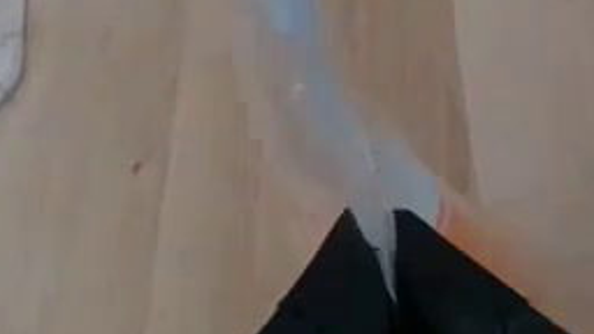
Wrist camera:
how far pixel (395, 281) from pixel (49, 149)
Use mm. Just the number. 303
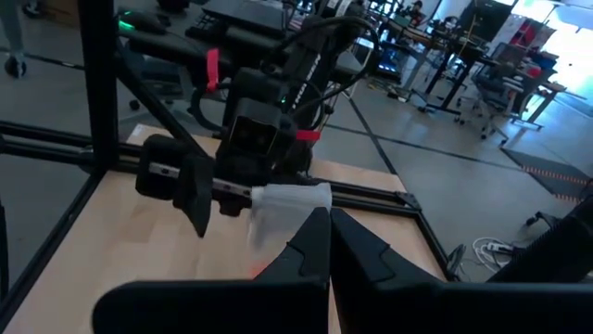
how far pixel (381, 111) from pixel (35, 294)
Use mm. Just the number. 3724
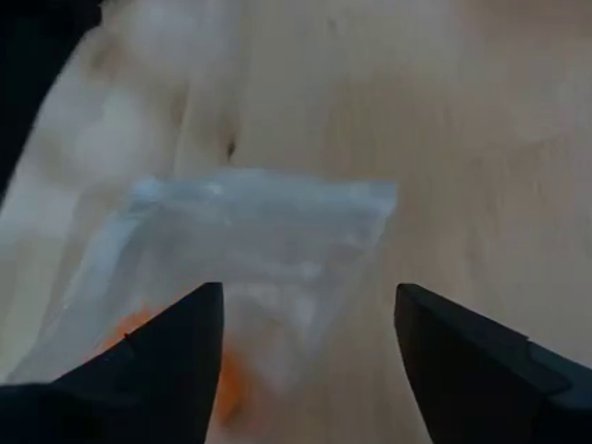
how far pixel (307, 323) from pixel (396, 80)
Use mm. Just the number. 91
